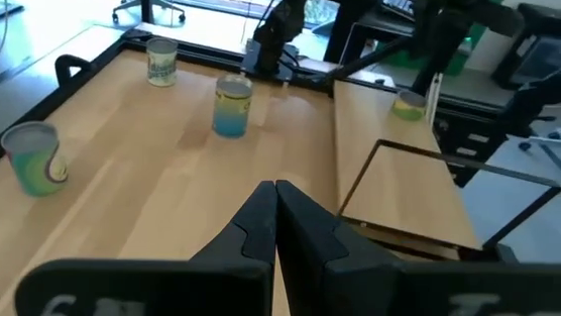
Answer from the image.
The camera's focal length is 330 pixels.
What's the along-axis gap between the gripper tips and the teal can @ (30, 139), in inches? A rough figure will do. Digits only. 12
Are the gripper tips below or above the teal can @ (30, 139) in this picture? below
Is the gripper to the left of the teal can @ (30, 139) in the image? no
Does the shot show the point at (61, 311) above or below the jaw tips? below
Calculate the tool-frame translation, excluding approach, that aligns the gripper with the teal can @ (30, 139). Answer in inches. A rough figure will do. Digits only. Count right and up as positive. [-11, -4]
